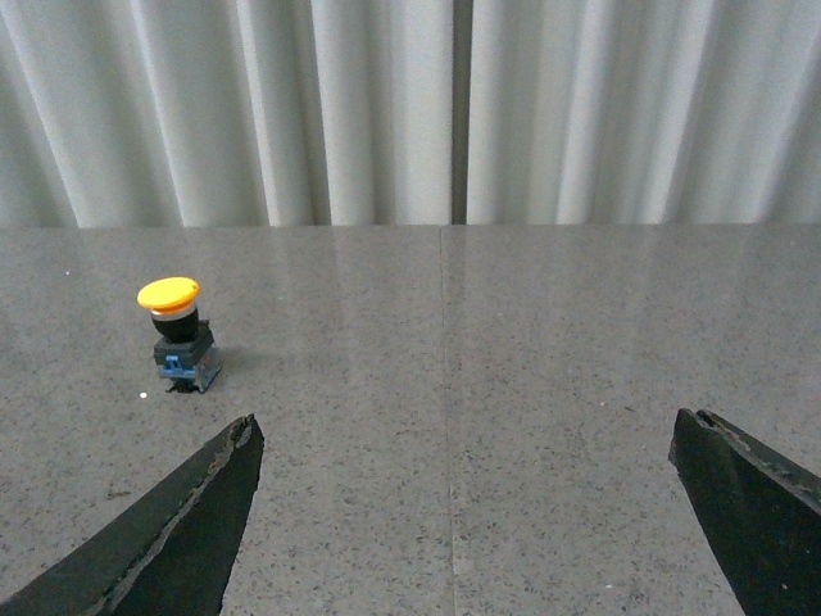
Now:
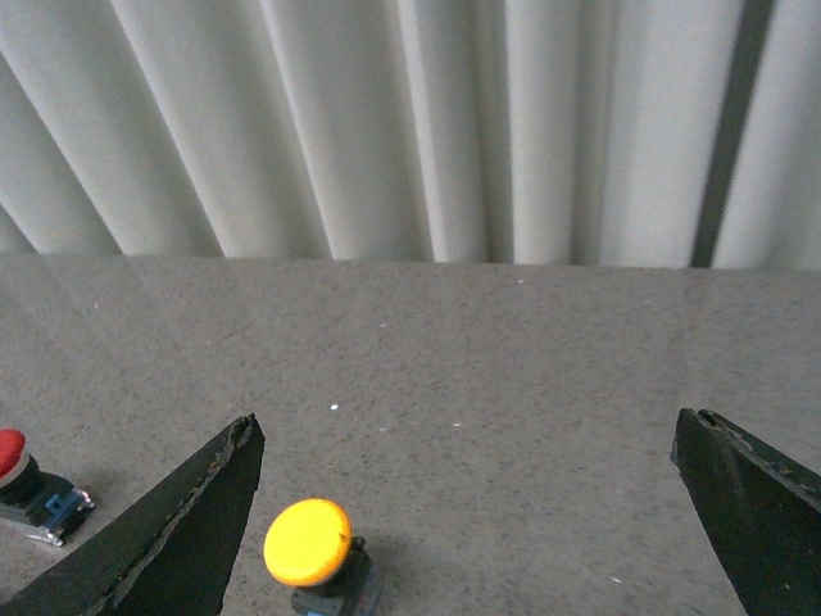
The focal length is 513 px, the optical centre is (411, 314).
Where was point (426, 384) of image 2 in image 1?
[261, 281]
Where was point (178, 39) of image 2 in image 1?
[49, 27]
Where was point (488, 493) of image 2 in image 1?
[304, 323]
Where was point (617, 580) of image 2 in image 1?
[386, 347]
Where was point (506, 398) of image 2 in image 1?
[320, 283]
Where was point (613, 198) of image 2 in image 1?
[398, 172]
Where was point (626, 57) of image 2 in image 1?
[394, 71]
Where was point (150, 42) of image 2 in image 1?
[21, 25]
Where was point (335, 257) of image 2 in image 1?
[185, 222]
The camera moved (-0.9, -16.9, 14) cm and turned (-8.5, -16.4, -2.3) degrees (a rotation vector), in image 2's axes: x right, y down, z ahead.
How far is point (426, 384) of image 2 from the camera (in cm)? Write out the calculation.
Same point in image 1: (261, 281)
Lens distortion: small
Without the rotation = (261, 281) rotated by (8.5, 16.4, 2.3) degrees = (414, 203)
Parallax in y = 203 - 384 = -181 px
Pixels from centre = 203 - 314 = -111 px
Depth = (focal length · move down - pixels from centre · move ahead) / parallax = (513 · (-16.9) - (-111) · 14) / (-181) = (-8669.7 - (-1554)) / (-181) = -7115.7 / (-181) = 39.3 cm
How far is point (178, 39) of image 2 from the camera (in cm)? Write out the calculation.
Same point in image 1: (49, 27)
Lens distortion: small
Without the rotation = (49, 27) rotated by (8.5, 16.4, 2.3) degrees = (226, -42)
Parallax in y = -42 - 39 = -81 px
Pixels from centre = -42 - 314 = -356 px
Depth = (focal length · move down - pixels from centre · move ahead) / parallax = (513 · (-16.9) - (-356) · 14) / (-81) = (-8669.7 - (-4984)) / (-81) = -3685.7 / (-81) = 45.5 cm
